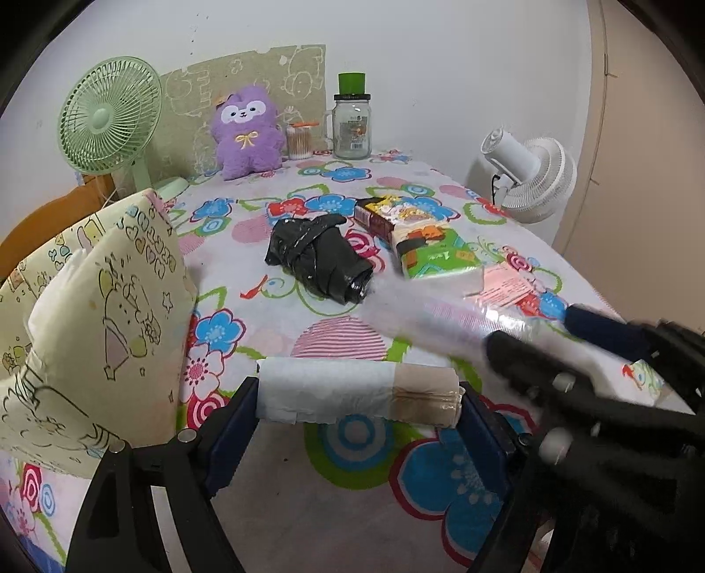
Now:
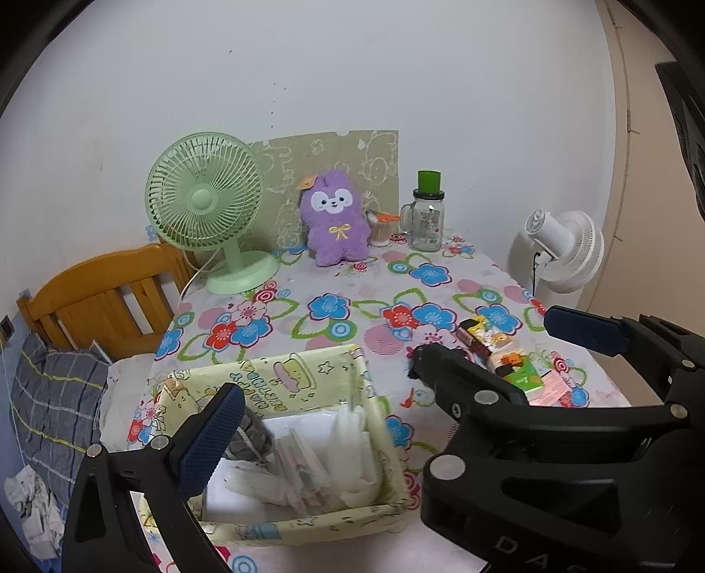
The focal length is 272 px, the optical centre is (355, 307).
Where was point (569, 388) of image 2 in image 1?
[535, 291]
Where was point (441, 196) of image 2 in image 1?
[366, 97]
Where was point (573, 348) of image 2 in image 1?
[537, 248]
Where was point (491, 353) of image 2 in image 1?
[395, 226]
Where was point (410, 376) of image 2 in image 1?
[268, 260]
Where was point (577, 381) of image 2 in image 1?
[548, 285]
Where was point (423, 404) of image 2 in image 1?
[272, 294]
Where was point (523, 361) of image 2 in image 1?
[445, 234]
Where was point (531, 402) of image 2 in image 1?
[462, 296]
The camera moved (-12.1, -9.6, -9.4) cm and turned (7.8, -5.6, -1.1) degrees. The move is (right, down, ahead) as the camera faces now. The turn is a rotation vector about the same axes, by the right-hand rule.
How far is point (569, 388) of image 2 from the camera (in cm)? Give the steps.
Same point in image 1: (535, 291)
Lens distortion: too large to triangulate
Estimated depth ~ 27.6 cm
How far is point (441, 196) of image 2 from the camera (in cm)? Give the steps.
Same point in image 1: (366, 97)
Lens distortion: too large to triangulate
Estimated depth ~ 54.1 cm
